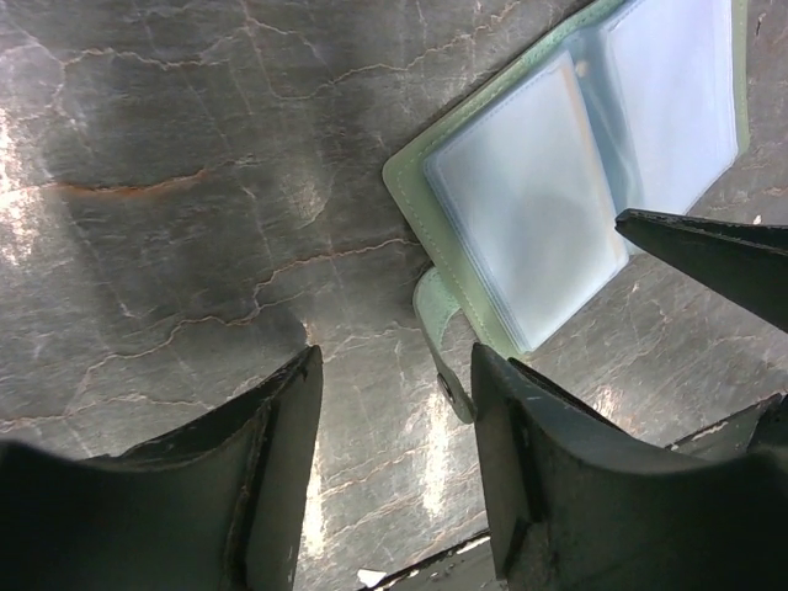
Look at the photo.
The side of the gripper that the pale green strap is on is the right.
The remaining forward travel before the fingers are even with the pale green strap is 0.028 meters.
